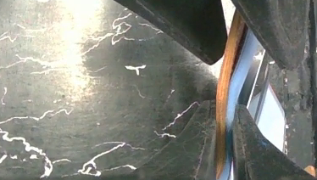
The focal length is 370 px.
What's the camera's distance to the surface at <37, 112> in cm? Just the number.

31.4

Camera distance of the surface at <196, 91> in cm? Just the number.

31.8

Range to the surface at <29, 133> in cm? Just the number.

31.4

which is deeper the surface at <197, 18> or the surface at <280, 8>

surface at <197, 18>

